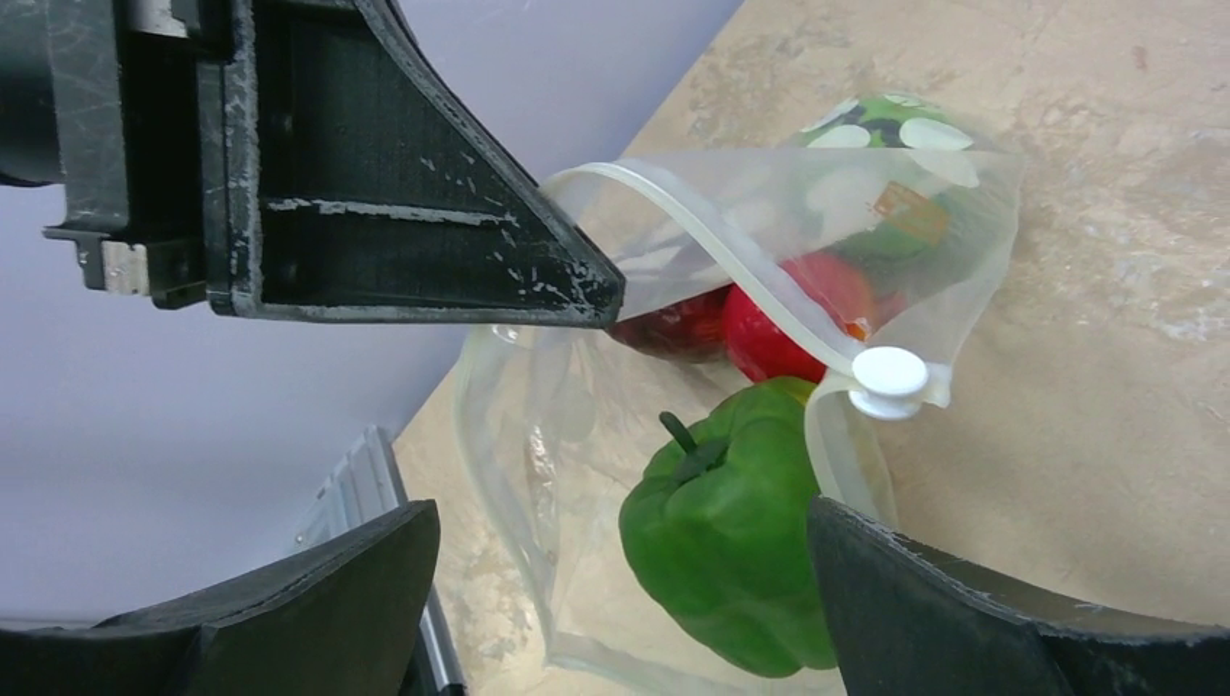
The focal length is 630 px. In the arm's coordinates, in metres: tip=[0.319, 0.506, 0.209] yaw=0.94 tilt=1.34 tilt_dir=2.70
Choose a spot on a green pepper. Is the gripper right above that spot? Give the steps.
Green pepper: pixel (715, 506)
Spot straight below the gripper: (735, 554)
Gap right in the image ≈ -0.002 m
Gap up in the image ≈ 0.013 m
Image right, in the arm's axes = (cos(yaw), sin(yaw)) = (cos(0.94), sin(0.94)) = (0.590, 0.808)
Image up, in the arm's axes = (-sin(yaw), cos(yaw)) = (-0.808, 0.590)
Move = gap right × image right + gap up × image up = -0.002 × (0.590, 0.808) + 0.013 × (-0.808, 0.590) = (-0.012, 0.006) m
Target = tip + move = (0.319, 0.506) + (-0.012, 0.006) = (0.307, 0.512) m
Length of the move = √((-0.012)² + 0.006²) = 0.013 m
Lined up (within 0.02 m)? 0.013 < 0.02, so yes
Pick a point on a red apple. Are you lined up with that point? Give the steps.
Red apple: pixel (676, 332)
Spot straight below the gripper: (735, 554)
Gap right in the image ≈ -0.060 m
Gap up in the image ≈ 0.136 m
Image right, in the arm's axes = (cos(yaw), sin(yaw)) = (cos(0.94), sin(0.94)) = (0.590, 0.808)
Image up, in the arm's axes = (-sin(yaw), cos(yaw)) = (-0.808, 0.590)
Move = gap right × image right + gap up × image up = -0.060 × (0.590, 0.808) + 0.136 × (-0.808, 0.590) = (-0.145, 0.032) m
Target = tip + move = (0.319, 0.506) + (-0.145, 0.032) = (0.174, 0.538) m
Length of the move = √((-0.145)² + 0.032²) = 0.148 m
Lined up (within 0.02 m)? 0.148 ≥ 0.02, so no
